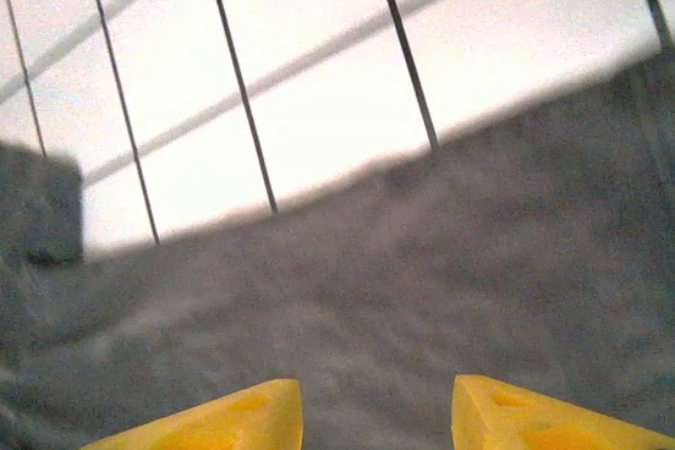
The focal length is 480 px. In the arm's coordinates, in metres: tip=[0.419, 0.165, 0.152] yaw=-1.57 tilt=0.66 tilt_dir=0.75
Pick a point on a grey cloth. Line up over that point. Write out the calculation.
Grey cloth: pixel (566, 254)
Going straight down, the gripper lands at: (518, 299)
Error right in the picture ≈ 0.021 m
Error up in the picture ≈ 0.020 m
Picture right, in the arm's axes = (cos(yaw), sin(yaw)) = (cos(-1.57), sin(-1.57)) = (0.001, -1.000)
Picture up, in the arm's axes = (-sin(yaw), cos(yaw)) = (1.000, 0.001)
Move = error right · picture right + error up · picture up = 0.021 · (0.001, -1.000) + 0.020 · (1.000, 0.001) = (0.020, -0.021) m
Goal = tip + move = (0.419, 0.165) + (0.020, -0.021) = (0.439, 0.144) m
Distance to move = √(0.020² + (-0.021)²) = 0.029 m
Lined up before the move (within 0.02 m)? 0.029 ≥ 0.02, so no
